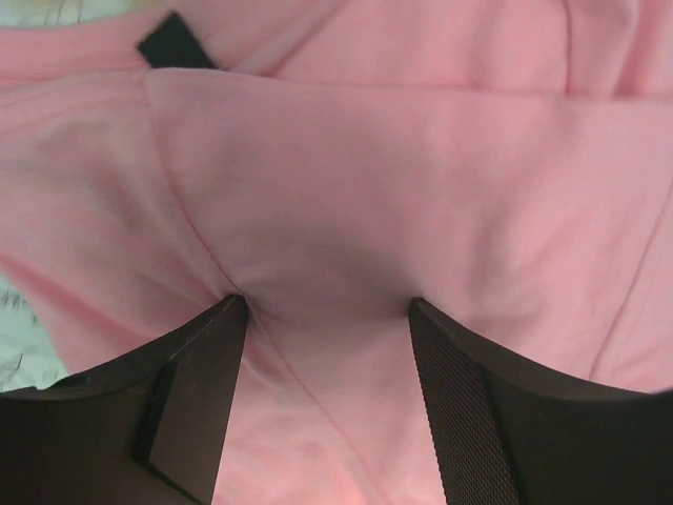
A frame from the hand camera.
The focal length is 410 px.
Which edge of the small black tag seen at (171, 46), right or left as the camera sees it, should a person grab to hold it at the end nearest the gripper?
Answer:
right
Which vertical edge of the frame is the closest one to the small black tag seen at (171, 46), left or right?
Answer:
left
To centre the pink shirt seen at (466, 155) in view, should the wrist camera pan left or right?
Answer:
right
